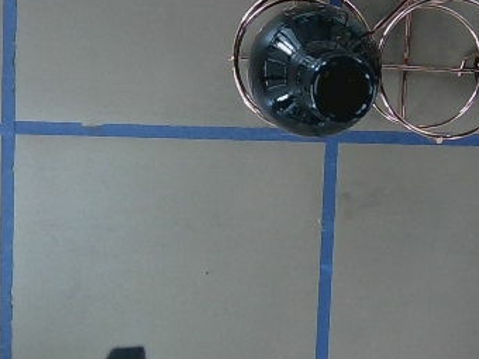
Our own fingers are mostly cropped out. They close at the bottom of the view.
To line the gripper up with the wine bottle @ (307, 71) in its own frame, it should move 0.7 centimetres left and 6.7 centimetres up.
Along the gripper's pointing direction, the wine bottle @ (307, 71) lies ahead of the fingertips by 11.2 centimetres.
